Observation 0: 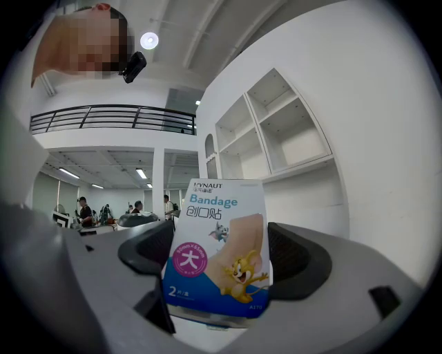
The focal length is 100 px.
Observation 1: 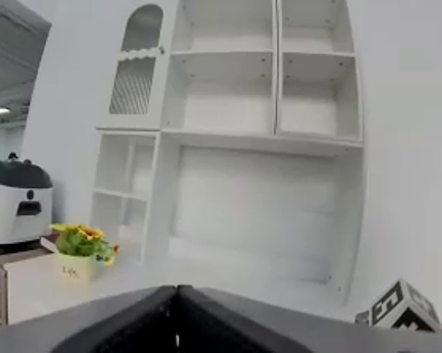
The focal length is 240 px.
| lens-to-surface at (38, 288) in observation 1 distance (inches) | 19.5 |
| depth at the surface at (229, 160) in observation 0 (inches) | 36.9 |
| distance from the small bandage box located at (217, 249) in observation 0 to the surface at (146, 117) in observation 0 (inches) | 131.6 |
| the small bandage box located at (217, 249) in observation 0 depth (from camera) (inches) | 2.8 |
